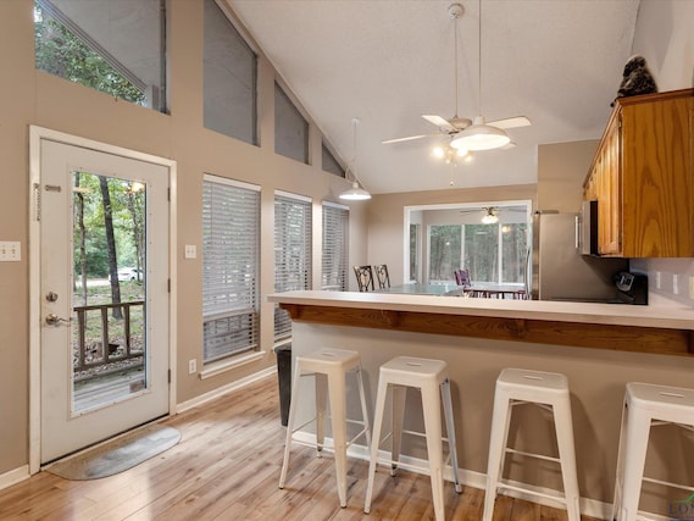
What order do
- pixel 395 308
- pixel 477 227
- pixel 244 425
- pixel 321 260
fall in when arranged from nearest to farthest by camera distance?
1. pixel 395 308
2. pixel 244 425
3. pixel 321 260
4. pixel 477 227

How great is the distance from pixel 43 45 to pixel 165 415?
275cm

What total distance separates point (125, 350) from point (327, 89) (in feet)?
11.9

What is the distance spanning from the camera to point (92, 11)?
2937mm

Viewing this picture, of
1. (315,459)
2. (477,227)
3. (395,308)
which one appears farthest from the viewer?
(477,227)

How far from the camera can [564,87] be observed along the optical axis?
411cm

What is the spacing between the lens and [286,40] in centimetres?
433

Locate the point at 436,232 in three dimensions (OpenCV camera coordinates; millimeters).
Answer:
(2242, -703, 9935)

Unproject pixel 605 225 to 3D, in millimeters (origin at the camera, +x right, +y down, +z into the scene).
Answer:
(1616, -221, 2433)

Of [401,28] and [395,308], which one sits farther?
[401,28]

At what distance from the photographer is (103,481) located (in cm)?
241

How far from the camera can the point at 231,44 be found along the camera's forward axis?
423 cm

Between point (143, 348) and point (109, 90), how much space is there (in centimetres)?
193

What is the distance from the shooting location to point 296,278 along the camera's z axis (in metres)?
5.26

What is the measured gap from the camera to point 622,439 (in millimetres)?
1793

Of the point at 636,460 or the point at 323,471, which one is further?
the point at 323,471

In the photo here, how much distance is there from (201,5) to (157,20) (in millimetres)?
518

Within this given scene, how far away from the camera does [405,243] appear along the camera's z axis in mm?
6988

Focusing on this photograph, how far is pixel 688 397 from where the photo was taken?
1590mm

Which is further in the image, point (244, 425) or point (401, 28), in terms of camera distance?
point (401, 28)

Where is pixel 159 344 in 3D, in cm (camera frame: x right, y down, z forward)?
(-151, 68, 327)

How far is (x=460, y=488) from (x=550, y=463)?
51 cm

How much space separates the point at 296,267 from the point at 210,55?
8.38ft
